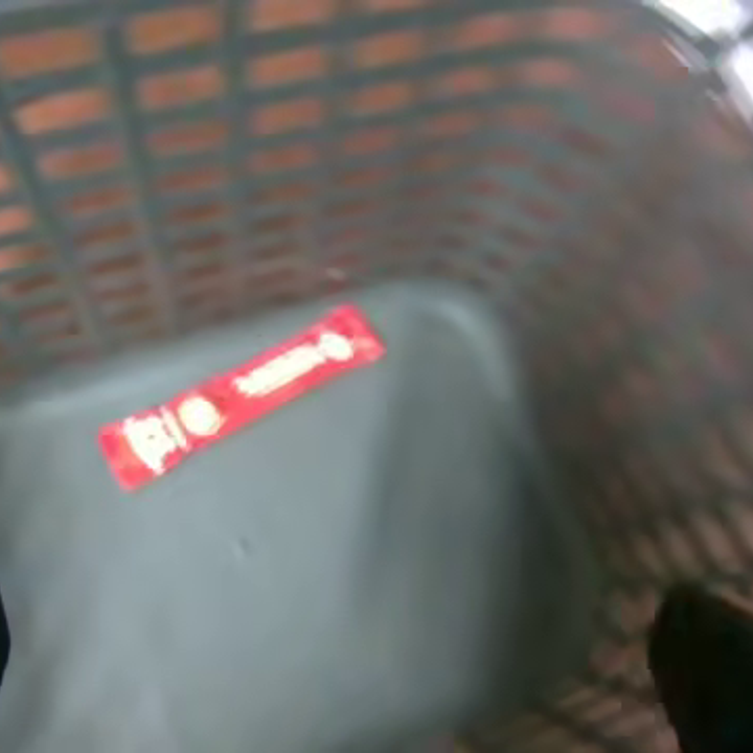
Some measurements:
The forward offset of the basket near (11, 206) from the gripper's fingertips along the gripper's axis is 179 mm.
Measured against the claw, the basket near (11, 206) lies left.
